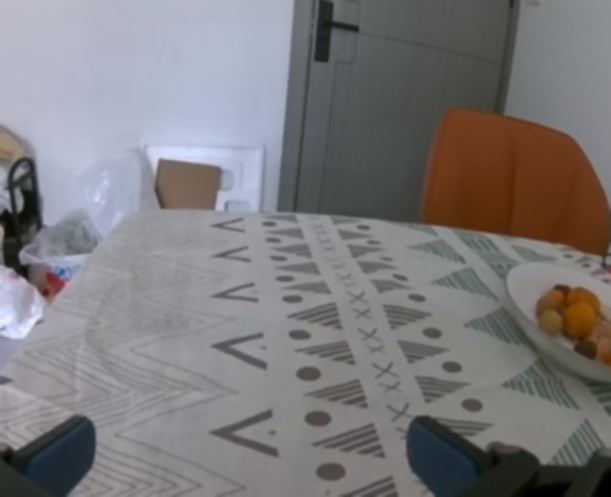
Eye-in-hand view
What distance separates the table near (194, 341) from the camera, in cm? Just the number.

37.0

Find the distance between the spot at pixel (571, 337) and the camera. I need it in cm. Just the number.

44.0

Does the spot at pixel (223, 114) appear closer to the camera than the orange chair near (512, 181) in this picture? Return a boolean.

False

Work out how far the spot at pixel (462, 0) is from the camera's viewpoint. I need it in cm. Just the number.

162.5

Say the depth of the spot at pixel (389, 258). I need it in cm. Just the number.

55.6

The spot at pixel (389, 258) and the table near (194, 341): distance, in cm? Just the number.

27.3

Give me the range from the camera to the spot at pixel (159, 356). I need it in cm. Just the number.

34.7

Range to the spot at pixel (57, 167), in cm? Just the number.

173.3

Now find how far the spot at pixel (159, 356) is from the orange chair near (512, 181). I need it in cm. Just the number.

85.3

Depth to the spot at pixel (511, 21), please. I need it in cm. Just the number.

165.4

